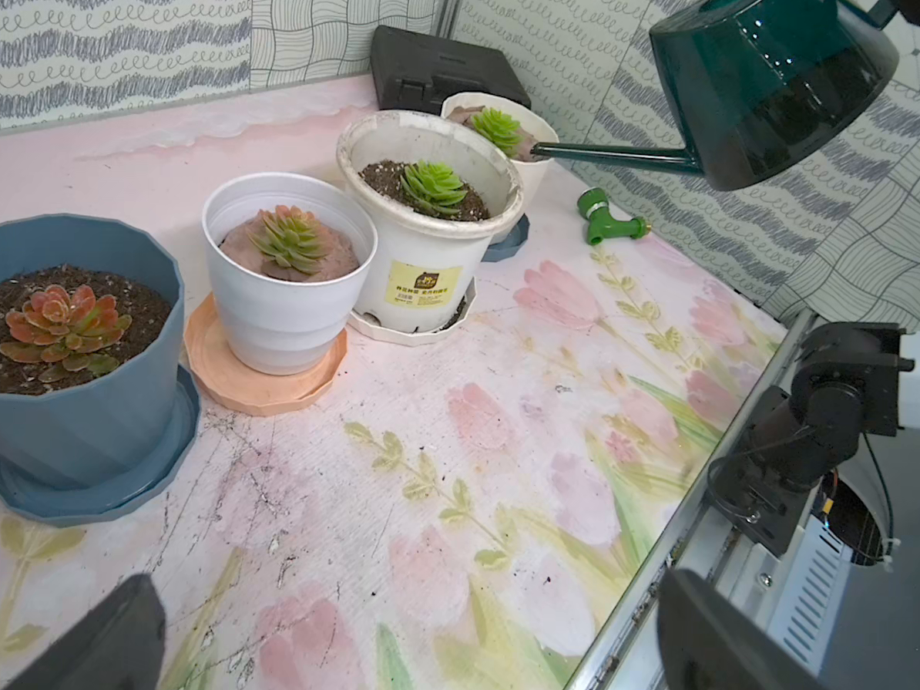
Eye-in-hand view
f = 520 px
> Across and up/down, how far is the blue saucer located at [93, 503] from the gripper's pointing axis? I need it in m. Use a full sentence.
To line the gripper up with the blue saucer located at [93, 503] in its own frame, it should move 0.206m to the left and 0.171m down.
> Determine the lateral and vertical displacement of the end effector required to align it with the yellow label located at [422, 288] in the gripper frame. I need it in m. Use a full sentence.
The in-plane displacement from the gripper axis to the yellow label located at [422, 288] amounts to 0.011m to the right and 0.106m down.
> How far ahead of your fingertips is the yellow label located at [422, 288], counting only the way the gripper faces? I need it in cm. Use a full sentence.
In the gripper's forward direction, the gap from the tips to the yellow label located at [422, 288] measures 35.6cm.
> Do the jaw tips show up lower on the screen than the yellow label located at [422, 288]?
Yes.
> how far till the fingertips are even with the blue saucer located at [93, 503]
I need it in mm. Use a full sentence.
To be level with the blue saucer located at [93, 503], the gripper must still advance 185mm.
